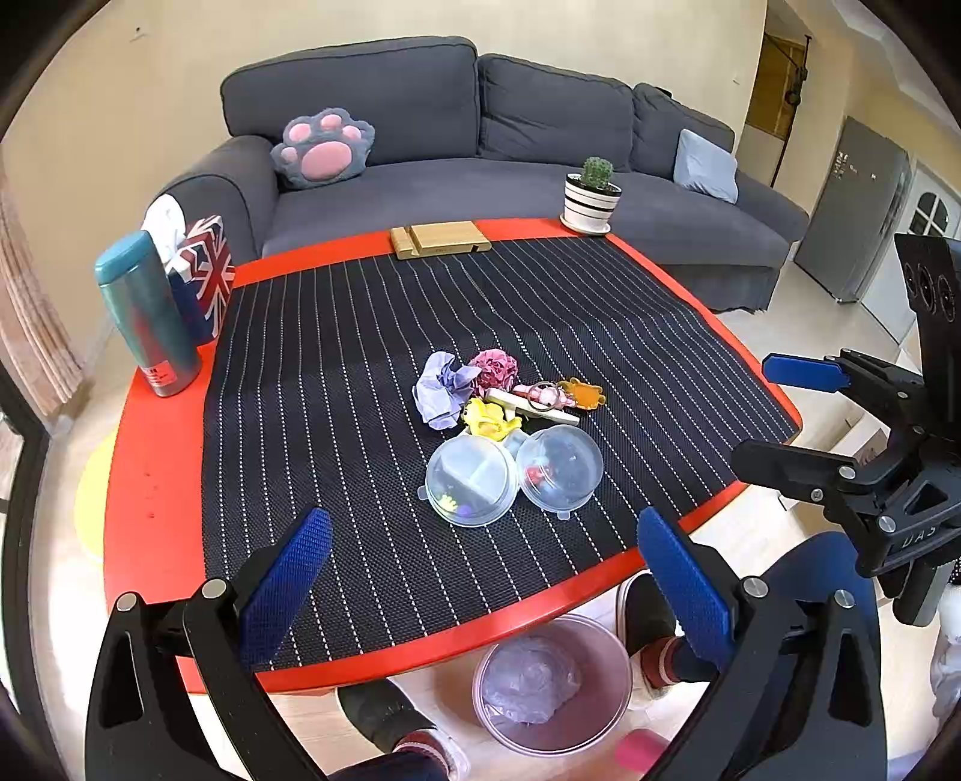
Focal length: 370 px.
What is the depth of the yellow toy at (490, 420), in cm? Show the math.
Real span ~ 4.0 cm
Endpoints: (463, 412), (518, 429)
Apparent span = sqrt((518 - 463)**2 + (429 - 412)**2) = 58 px
Distance from the camera = focal length * real span / apparent span = 370 * 4.0 / 58 = 25.5 cm
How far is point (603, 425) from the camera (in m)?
0.30
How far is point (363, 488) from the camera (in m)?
0.24
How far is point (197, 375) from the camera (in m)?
0.29
